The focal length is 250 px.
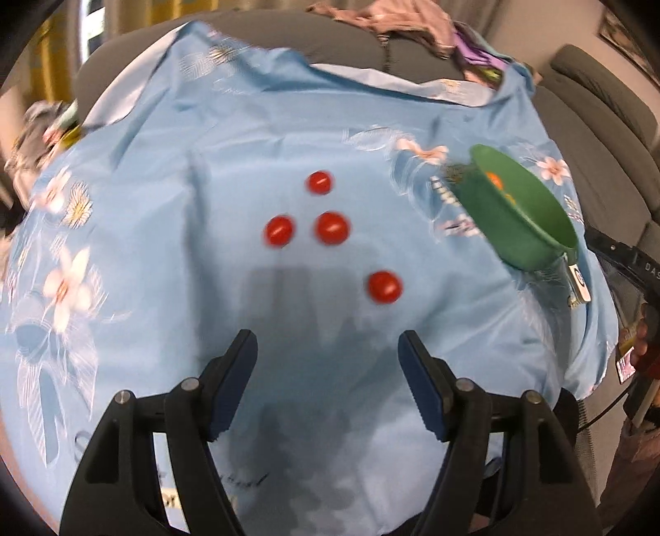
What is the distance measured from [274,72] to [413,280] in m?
0.481

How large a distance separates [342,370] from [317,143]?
0.261m

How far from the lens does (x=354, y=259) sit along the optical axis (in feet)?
0.760

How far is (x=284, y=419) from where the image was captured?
13.9 cm

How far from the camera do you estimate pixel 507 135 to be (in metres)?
0.553

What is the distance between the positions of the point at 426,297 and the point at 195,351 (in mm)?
195

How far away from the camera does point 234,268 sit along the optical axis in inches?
7.98

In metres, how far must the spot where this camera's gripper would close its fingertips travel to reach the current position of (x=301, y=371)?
0.055

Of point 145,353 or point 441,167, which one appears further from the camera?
point 441,167

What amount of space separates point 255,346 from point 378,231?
186 millimetres

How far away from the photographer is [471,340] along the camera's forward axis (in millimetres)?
199

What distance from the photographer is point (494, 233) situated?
0.253 meters

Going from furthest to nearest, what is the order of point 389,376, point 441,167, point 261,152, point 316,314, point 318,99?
point 318,99, point 441,167, point 261,152, point 316,314, point 389,376

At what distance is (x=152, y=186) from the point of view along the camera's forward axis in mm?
197

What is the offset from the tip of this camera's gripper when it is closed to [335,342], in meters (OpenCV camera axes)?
(0.004, 0.020, 0.053)

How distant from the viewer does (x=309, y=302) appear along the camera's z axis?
20.0 cm

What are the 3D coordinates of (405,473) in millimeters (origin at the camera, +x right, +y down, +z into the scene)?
(53, 145, 130)

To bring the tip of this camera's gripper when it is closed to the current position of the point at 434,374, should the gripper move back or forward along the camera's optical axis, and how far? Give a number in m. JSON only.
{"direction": "back", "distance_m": 0.051}

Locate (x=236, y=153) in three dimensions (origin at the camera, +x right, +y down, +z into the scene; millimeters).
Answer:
(-110, -135, 258)

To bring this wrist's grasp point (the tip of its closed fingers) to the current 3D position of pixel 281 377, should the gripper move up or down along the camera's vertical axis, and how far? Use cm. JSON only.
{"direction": "down", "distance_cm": 4.0}

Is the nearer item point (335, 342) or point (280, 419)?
point (280, 419)

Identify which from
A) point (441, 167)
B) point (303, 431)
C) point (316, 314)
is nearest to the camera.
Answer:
point (303, 431)

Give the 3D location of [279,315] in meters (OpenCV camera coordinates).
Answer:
(-0.039, 0.036, 0.189)

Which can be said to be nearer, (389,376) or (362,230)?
(389,376)

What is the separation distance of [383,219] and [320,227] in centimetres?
8.4

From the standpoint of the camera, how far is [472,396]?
64 millimetres

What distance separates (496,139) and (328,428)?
0.815 metres
